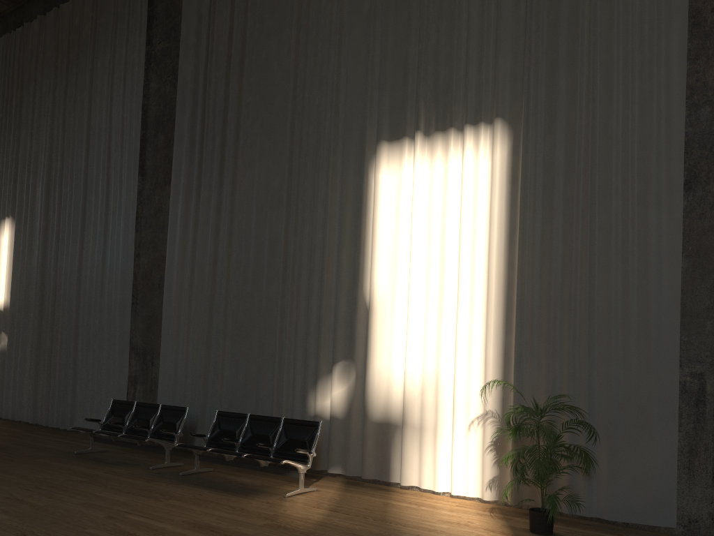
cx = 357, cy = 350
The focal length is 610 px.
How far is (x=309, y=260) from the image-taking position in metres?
8.59

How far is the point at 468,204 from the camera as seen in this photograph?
7248 millimetres

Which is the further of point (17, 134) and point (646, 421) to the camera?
point (17, 134)

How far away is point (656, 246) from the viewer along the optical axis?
6.08 m

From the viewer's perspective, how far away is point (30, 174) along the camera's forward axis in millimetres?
12992

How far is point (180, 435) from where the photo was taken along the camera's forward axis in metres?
8.62

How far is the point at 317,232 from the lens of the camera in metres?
8.49

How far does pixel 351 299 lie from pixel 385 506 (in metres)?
2.81

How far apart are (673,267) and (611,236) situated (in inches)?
26.6

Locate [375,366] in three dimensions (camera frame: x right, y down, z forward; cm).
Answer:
(24, 20, 784)

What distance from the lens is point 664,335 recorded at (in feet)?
19.7

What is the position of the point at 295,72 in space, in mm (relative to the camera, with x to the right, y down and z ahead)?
(-884, -4036, 8883)

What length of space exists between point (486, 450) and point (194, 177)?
21.2ft

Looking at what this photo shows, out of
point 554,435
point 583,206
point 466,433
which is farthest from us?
point 466,433

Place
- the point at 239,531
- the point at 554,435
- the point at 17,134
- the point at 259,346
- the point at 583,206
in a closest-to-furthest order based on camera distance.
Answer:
the point at 239,531 < the point at 554,435 < the point at 583,206 < the point at 259,346 < the point at 17,134

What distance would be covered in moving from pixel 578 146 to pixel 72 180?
32.1 feet

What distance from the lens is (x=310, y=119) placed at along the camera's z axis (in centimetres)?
866

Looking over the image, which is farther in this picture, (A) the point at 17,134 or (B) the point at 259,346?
(A) the point at 17,134

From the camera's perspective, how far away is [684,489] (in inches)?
235

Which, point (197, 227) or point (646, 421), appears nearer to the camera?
point (646, 421)

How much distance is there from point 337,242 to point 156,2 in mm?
6468

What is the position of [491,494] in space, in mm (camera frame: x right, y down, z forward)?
(1510, 1613, 6893)

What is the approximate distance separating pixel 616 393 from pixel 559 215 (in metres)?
1.99
